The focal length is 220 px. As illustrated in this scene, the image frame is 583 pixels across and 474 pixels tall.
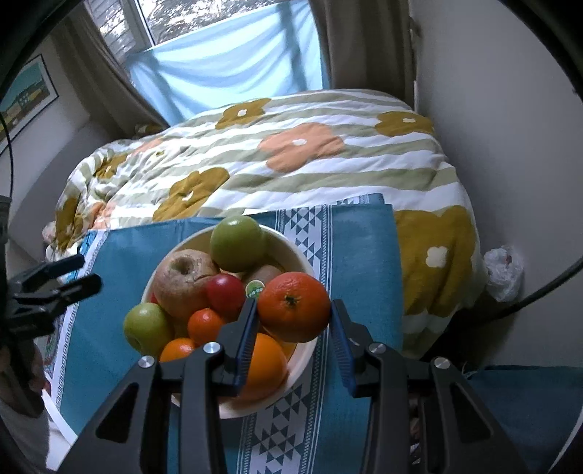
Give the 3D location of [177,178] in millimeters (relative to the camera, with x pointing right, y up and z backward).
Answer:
(-442, 272, -754)

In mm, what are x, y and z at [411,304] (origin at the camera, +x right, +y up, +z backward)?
(234, -109, -386)

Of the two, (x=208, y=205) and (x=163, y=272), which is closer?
(x=163, y=272)

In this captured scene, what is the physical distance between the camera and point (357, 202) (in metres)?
0.268

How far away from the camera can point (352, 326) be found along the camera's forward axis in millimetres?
90

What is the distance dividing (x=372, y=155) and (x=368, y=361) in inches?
25.34

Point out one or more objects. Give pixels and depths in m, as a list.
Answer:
- tangerine (293, 305): 0.105 m
- bowl (291, 250): 0.212 m

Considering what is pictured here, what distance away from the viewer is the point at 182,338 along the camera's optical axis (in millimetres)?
172

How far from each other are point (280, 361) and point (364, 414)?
8.9 cm

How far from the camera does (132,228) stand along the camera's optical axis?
13.73 inches

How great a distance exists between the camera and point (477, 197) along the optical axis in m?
0.591

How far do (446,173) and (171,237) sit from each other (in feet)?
2.100

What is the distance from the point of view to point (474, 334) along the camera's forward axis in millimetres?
429

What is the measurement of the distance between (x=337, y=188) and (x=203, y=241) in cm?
39.7

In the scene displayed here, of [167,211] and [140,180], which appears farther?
[140,180]

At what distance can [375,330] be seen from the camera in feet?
0.585

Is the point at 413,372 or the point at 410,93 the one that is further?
the point at 410,93

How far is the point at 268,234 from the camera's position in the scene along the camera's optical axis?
8.97 inches
